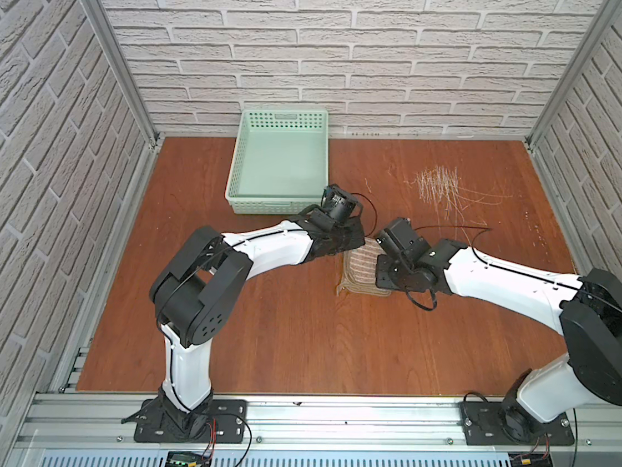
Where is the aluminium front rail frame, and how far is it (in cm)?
(324, 436), 76.1 cm
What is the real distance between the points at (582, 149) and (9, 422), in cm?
137.5
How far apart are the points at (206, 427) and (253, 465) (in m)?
0.107
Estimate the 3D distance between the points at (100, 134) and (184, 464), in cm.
74.0
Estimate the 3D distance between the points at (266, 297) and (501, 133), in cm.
87.8
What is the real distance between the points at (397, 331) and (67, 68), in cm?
90.4
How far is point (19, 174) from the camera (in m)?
0.723
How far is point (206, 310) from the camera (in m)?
0.495
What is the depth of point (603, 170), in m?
0.970
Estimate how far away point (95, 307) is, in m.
0.937
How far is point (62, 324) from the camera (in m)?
0.860
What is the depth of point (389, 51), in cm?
104.7
